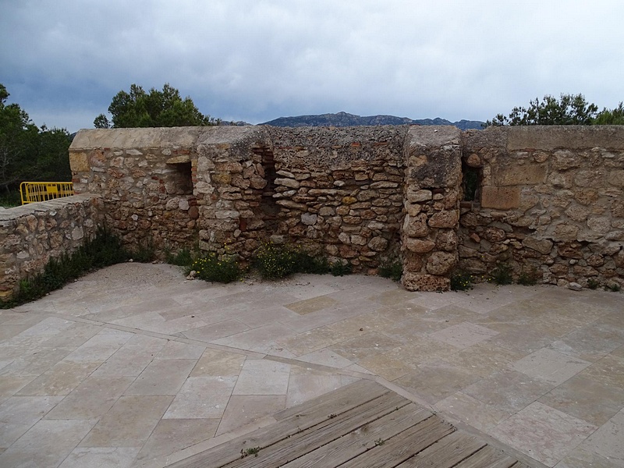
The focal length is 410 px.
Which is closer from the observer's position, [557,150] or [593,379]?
[593,379]

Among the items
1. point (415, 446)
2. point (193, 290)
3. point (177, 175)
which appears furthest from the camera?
point (177, 175)

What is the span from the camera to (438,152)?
4.89 metres

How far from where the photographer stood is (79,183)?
675cm

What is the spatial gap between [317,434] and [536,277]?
4.10 metres

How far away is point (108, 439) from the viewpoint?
245 centimetres

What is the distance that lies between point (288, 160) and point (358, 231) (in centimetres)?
144

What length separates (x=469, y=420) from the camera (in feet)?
8.46

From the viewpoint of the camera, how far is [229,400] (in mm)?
2807

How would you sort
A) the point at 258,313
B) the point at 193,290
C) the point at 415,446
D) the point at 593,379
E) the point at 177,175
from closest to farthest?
1. the point at 415,446
2. the point at 593,379
3. the point at 258,313
4. the point at 193,290
5. the point at 177,175

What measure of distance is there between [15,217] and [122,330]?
7.02 feet

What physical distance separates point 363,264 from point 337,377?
290 centimetres

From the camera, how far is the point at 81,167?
22.0 feet

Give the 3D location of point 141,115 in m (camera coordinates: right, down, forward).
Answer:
(-7.32, -5.08, 17.53)

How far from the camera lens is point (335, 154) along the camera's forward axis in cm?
572

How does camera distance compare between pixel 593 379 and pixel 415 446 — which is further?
pixel 593 379

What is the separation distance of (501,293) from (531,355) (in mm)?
1620

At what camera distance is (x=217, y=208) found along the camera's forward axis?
5730 mm

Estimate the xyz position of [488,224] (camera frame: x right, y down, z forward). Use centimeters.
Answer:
(232, -13, 536)

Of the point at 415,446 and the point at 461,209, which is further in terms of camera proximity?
the point at 461,209

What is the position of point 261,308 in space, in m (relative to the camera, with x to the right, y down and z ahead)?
(-0.57, 0.84, 4.59)

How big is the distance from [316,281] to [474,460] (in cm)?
344

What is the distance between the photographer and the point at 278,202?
6.01 meters
